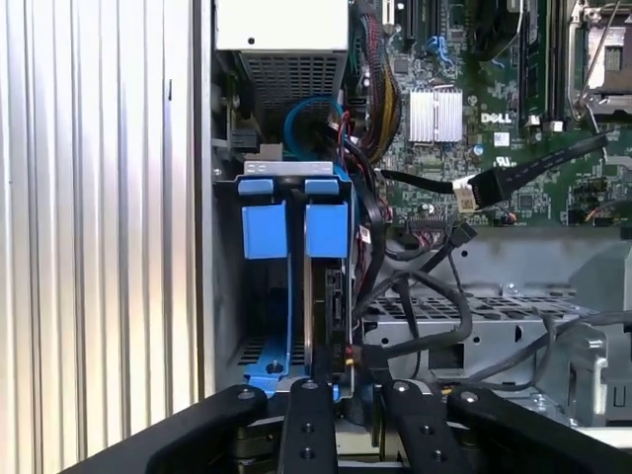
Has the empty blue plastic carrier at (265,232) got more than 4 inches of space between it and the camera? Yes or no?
yes

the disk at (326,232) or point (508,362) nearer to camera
disk at (326,232)

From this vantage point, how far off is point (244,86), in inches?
8.5

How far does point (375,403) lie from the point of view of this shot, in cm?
11.7

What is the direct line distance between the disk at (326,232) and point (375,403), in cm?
9.5

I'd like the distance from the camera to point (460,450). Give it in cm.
8.0

